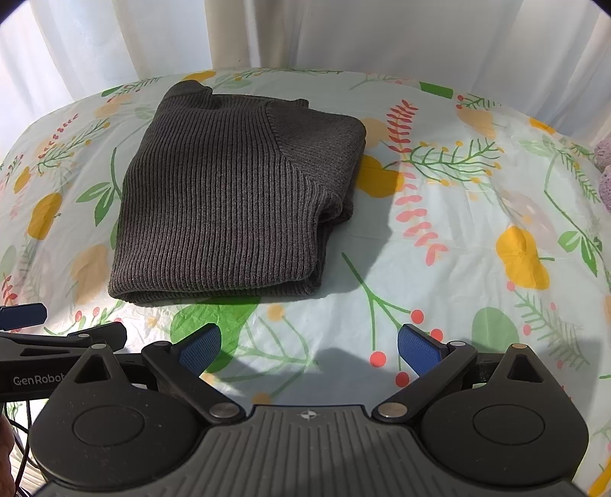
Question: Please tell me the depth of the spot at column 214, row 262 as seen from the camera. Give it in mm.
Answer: 189

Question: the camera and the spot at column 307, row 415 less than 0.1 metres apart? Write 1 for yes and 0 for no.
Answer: 1

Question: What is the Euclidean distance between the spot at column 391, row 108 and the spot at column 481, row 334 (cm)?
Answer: 29.2

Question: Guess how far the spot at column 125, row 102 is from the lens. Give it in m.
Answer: 0.363

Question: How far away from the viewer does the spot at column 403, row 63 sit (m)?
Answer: 0.401

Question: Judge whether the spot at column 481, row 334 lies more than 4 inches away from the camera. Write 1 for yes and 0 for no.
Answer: 1

